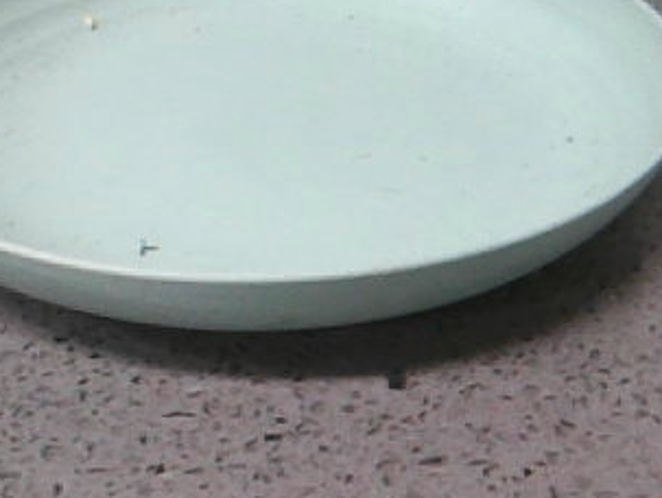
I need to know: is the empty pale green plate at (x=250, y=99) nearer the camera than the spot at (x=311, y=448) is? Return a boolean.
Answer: False
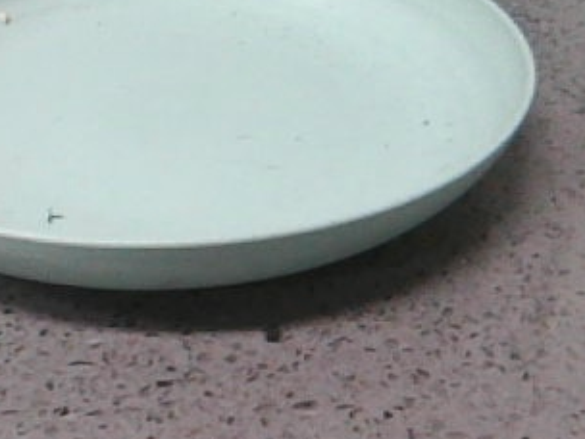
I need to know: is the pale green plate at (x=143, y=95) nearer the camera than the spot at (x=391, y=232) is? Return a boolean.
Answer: False
